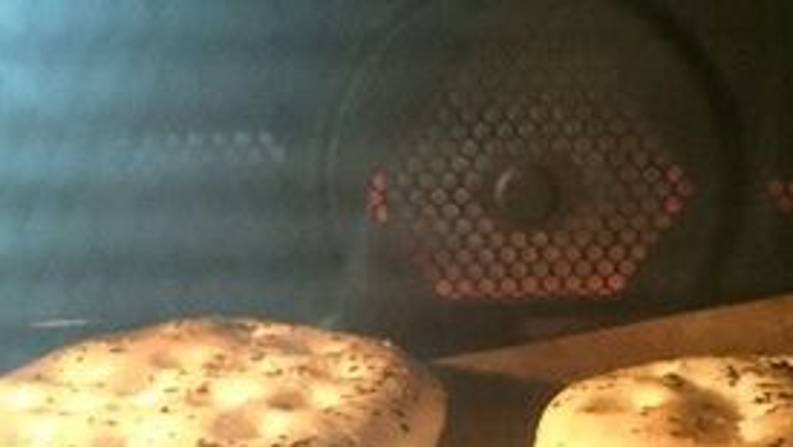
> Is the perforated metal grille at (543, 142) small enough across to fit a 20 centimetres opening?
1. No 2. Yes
2.
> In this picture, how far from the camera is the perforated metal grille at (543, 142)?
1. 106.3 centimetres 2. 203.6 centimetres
1.
